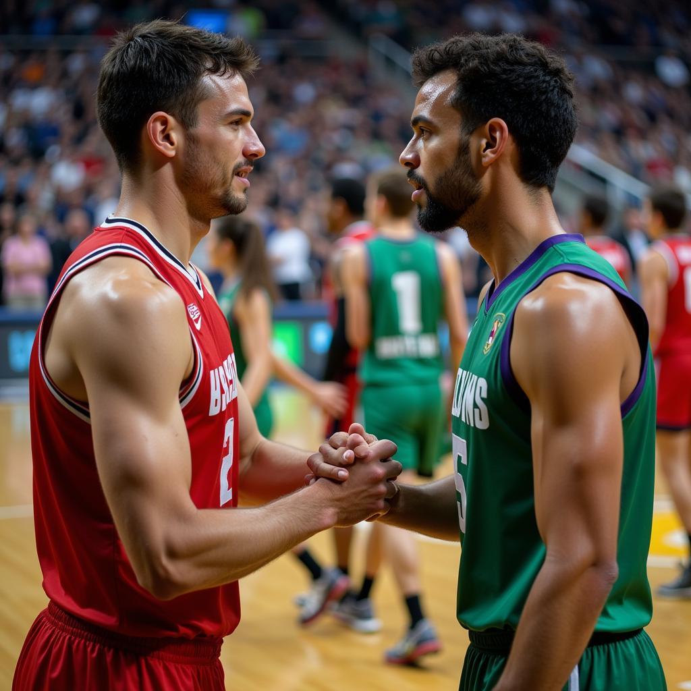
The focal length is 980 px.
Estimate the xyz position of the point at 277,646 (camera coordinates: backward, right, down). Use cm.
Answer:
(-459, -32, 141)

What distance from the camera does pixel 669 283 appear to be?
18.3ft

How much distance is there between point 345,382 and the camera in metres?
5.42

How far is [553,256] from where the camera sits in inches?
77.3

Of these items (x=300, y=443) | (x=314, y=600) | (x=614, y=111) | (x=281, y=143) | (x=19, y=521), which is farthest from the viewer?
(x=614, y=111)

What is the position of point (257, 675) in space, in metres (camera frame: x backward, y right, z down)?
(-4.22, -0.38, 1.43)

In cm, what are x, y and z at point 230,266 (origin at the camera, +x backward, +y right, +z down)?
(-532, -63, -43)

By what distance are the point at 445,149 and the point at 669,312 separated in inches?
152

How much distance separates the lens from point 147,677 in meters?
2.07

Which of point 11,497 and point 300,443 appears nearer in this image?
point 11,497

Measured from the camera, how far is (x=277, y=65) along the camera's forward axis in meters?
18.9

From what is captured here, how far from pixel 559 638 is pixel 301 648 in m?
3.04

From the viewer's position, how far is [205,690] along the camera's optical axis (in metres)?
2.18

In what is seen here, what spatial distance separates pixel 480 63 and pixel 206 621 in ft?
4.46

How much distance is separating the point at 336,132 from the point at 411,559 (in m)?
14.2

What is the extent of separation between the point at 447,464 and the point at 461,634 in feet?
12.0

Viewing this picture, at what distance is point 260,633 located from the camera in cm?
475

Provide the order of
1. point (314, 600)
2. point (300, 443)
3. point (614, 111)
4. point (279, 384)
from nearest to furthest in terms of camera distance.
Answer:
1. point (314, 600)
2. point (300, 443)
3. point (279, 384)
4. point (614, 111)

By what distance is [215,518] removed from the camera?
1980mm

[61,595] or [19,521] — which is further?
[19,521]

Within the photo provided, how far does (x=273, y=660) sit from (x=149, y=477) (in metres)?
2.80

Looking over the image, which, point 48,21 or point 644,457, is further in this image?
point 48,21

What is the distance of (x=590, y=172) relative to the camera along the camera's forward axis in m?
17.7
